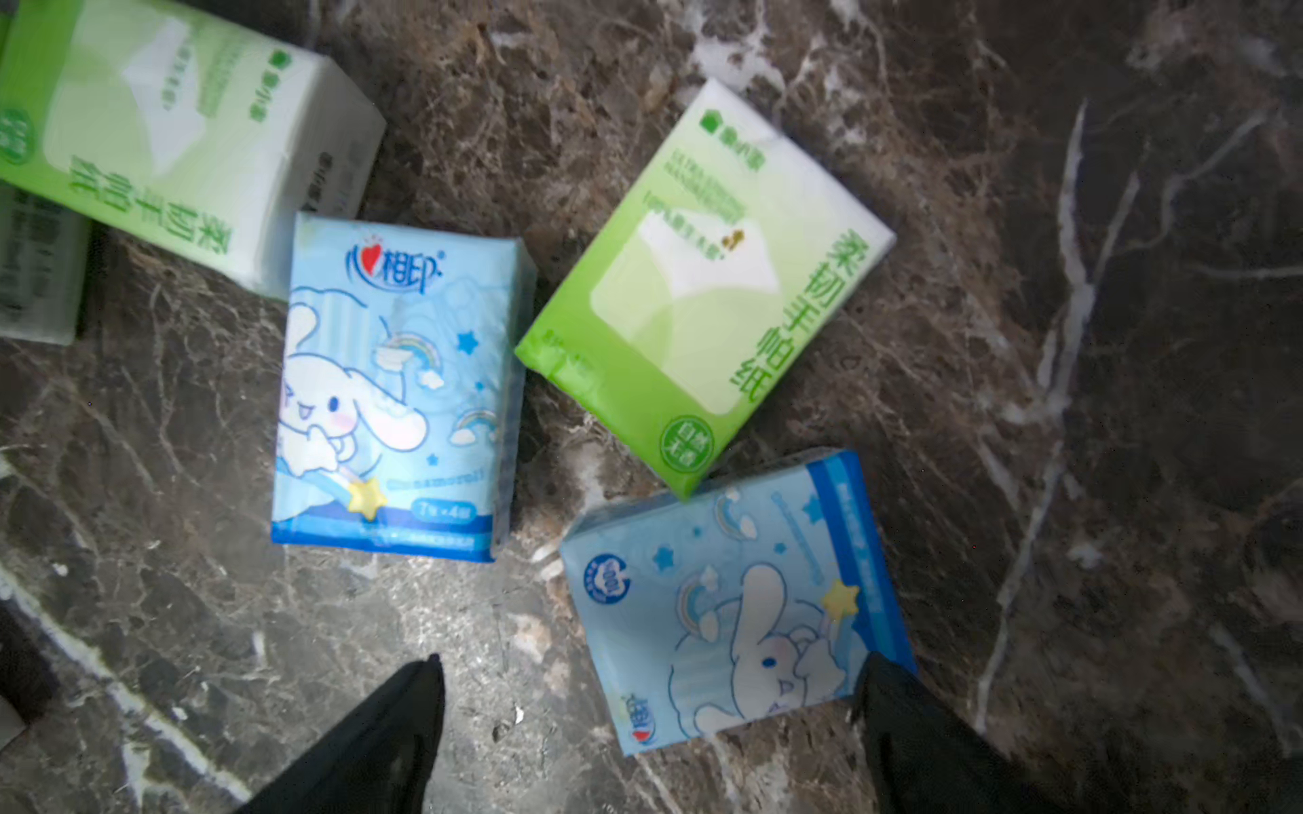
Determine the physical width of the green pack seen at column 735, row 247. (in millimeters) 69 millimetres
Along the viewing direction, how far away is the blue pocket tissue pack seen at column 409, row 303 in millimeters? 103 millimetres
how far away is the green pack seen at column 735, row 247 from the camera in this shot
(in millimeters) 98 millimetres
